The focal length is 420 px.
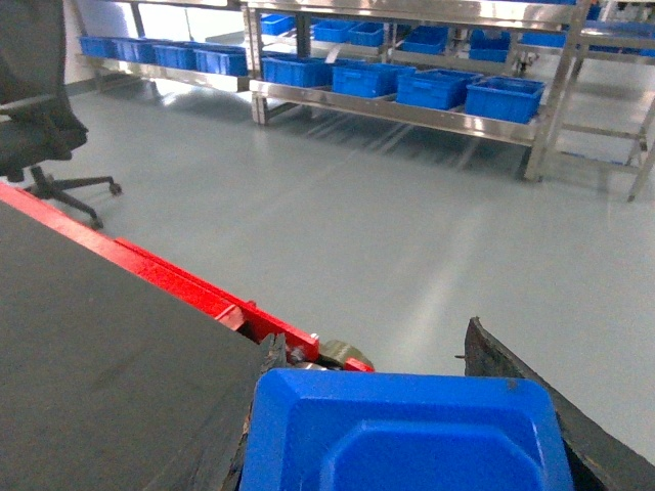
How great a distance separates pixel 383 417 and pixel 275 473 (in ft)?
0.060

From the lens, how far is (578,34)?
2032 millimetres

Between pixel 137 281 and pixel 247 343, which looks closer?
pixel 247 343

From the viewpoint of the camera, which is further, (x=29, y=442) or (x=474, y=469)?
(x=29, y=442)

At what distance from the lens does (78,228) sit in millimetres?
573

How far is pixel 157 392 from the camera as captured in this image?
13.99 inches

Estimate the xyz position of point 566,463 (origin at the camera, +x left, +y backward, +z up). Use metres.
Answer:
(-0.034, -0.060, -0.030)

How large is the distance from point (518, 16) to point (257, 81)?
66.58 inches

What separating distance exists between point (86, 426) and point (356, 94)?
8.602 ft

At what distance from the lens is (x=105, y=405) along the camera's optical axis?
0.344 m

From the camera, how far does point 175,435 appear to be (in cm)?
32.5

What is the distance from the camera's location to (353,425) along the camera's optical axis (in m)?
0.060

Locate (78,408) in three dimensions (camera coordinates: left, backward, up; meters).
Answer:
(0.214, -0.342, -0.127)

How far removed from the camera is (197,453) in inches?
2.40

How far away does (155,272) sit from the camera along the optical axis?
49.2 cm

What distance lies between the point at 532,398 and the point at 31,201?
766 mm

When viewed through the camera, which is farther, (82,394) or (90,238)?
(90,238)

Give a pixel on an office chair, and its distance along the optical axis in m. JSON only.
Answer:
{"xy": [35, 92], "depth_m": 1.816}

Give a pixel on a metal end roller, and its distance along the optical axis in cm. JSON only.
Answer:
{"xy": [344, 356], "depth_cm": 40.6}

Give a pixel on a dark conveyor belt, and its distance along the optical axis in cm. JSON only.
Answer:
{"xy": [103, 349], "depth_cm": 39.4}

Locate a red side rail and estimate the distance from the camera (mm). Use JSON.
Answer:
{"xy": [194, 286], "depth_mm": 472}
